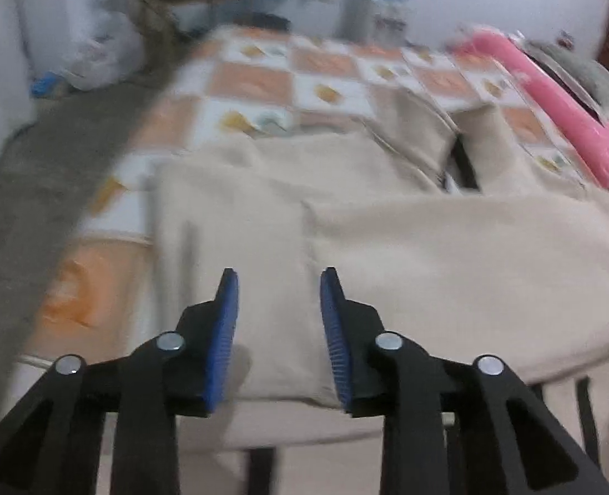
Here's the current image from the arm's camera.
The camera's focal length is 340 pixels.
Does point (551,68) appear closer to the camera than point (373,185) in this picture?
no
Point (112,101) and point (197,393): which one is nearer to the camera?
point (197,393)
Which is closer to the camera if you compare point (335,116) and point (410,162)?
point (410,162)
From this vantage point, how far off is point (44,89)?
106.8 cm
